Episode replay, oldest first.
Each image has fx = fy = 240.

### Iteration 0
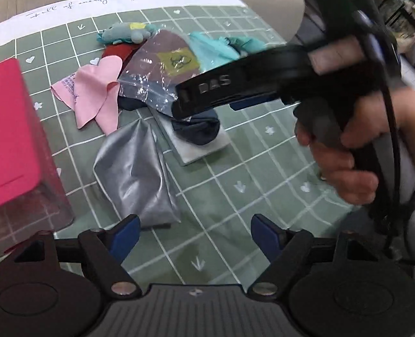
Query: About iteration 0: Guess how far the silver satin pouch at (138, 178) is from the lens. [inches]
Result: 8.8 in
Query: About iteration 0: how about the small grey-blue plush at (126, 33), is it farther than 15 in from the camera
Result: No

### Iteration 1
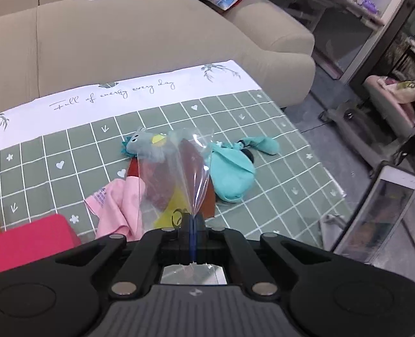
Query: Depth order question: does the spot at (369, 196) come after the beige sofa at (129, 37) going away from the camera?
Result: No
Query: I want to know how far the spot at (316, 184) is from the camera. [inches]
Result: 18.6 in
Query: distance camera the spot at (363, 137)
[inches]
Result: 50.9 in
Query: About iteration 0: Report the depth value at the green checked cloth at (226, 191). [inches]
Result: 10.9 in

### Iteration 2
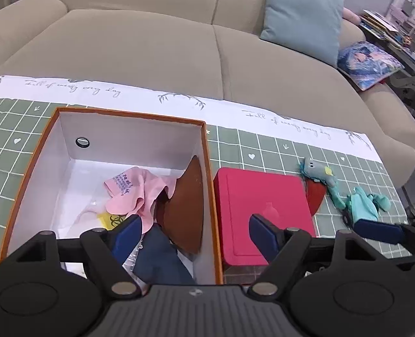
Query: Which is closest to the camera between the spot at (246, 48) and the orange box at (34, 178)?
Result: The orange box at (34, 178)

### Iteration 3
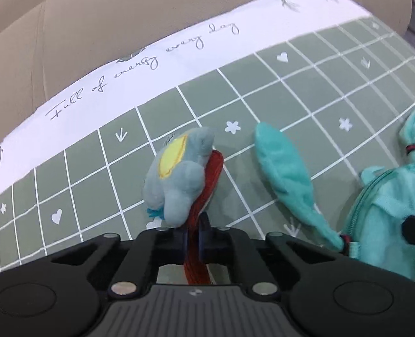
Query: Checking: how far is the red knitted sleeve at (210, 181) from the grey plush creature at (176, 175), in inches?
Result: 1.1 in
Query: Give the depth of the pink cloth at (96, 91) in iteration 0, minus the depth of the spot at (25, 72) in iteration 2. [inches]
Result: -9.5 in
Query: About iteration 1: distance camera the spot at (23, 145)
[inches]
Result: 12.9 in
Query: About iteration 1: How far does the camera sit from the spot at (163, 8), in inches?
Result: 28.2 in
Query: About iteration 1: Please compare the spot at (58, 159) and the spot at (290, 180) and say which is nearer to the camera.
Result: The spot at (58, 159)
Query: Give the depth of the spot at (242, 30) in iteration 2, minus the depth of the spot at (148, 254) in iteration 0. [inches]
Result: 31.7 in
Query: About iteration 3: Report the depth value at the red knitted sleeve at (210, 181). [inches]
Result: 5.8 in
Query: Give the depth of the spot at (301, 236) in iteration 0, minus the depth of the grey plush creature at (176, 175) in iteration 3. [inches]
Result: -1.4 in
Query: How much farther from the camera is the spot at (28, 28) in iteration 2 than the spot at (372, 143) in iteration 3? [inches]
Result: 16.9 in
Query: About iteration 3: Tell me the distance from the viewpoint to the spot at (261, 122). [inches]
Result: 7.4 in
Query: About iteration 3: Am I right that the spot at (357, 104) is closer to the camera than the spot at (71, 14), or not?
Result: Yes
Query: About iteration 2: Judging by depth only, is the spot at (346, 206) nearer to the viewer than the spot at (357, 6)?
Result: Yes
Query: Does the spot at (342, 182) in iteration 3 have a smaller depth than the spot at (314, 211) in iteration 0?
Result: Yes
